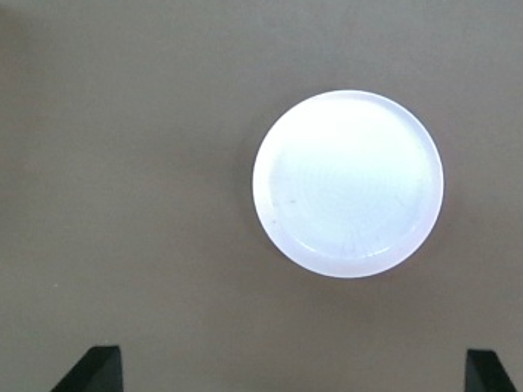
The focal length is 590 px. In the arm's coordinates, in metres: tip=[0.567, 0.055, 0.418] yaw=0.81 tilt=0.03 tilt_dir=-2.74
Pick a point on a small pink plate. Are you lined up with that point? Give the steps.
Small pink plate: at (347, 183)
Spot straight below the gripper: (333, 168)
Error right in the picture ≈ 0.013 m
Error up in the picture ≈ -0.015 m
Picture right, in the arm's axes = (cos(yaw), sin(yaw)) = (cos(0.81), sin(0.81)) = (0.689, 0.724)
Picture up, in the arm's axes = (-sin(yaw), cos(yaw)) = (-0.724, 0.689)
Move = error right × picture right + error up × picture up = 0.013 × (0.689, 0.724) + (-0.015) × (-0.724, 0.689) = (0.020, -0.001) m
Target = tip + move = (0.567, 0.055) + (0.020, -0.001) = (0.587, 0.054) m
Distance to move = √(0.020² + (-0.001)²) = 0.02002 m
Lined up (within 0.02 m)? 0.02002 ≥ 0.02, so no
